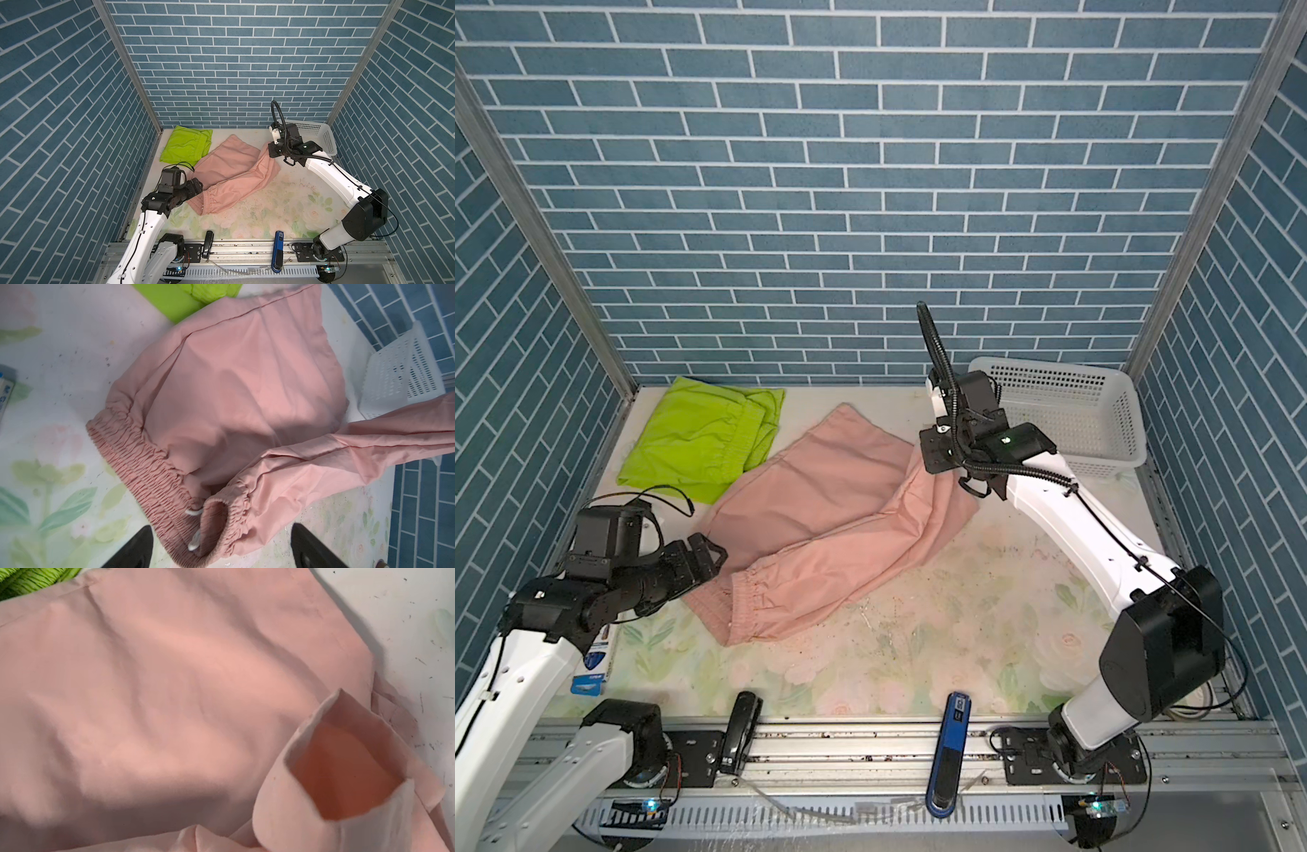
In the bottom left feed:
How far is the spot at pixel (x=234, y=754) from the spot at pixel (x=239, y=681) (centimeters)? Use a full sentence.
The spot at pixel (x=234, y=754) and the spot at pixel (x=239, y=681) sit about 6.4 centimeters from each other.

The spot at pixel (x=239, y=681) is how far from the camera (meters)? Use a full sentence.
Along the camera's viewing axis, the spot at pixel (x=239, y=681) is 0.362 meters out.

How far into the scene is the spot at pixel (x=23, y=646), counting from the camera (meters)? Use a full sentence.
The z-distance from the camera to the spot at pixel (x=23, y=646) is 0.405 meters.

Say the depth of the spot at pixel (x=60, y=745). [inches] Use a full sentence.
The camera sees the spot at pixel (x=60, y=745) at a depth of 15.1 inches.

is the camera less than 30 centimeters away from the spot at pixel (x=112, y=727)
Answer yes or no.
no

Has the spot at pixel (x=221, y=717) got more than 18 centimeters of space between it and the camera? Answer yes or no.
yes

